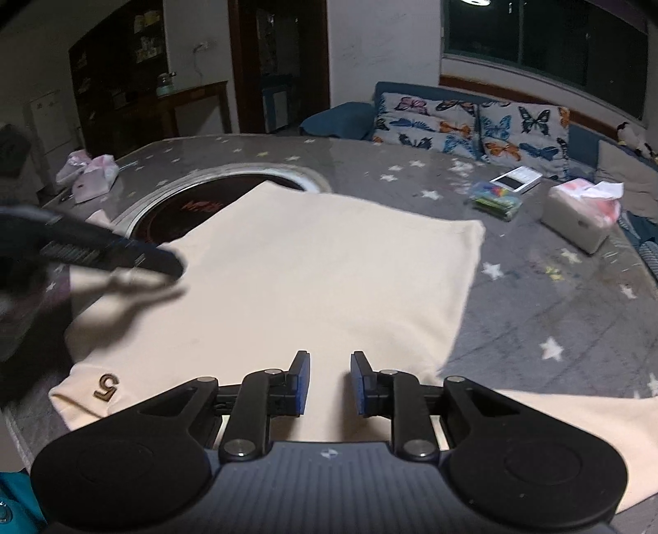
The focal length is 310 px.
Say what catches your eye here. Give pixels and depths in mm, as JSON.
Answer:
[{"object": "colourful packet", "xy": [494, 199], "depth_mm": 326}, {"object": "butterfly-cushioned sofa", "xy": [473, 119], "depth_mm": 1485}, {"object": "tissue box", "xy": [580, 218], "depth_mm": 261}]

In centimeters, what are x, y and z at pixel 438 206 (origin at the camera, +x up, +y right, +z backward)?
(9.4, 13.1, -34.1)

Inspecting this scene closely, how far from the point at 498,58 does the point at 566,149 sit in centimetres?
116.5

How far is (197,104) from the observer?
2236 millimetres

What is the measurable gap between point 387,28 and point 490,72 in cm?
88.4

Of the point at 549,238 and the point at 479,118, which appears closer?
the point at 549,238

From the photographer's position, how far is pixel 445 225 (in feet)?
0.94

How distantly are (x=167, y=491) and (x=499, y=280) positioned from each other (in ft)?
0.89

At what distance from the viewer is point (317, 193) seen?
1.184 ft

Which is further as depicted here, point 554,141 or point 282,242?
point 554,141

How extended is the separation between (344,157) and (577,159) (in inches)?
73.37

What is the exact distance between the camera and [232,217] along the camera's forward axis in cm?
32.4

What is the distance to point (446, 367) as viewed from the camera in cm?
17.8

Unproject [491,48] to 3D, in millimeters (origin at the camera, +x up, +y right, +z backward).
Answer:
(1976, 1359, -1697)

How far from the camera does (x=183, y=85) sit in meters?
2.16

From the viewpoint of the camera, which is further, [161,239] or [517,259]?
[161,239]

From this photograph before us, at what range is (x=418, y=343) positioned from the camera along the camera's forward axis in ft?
0.60

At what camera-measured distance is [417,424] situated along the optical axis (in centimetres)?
6.5
